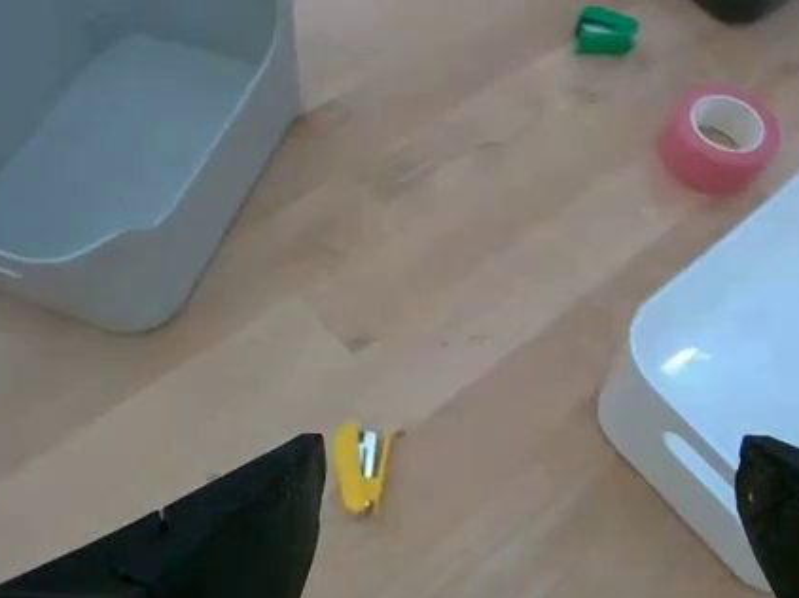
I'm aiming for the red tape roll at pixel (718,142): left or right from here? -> right
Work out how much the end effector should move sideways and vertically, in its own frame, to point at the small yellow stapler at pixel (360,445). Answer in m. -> 0.058 m to the left, 0.076 m down
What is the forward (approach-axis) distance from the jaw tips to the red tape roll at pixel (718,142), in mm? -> 281 mm
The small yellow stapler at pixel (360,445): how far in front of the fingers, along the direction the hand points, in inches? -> 5.5 in
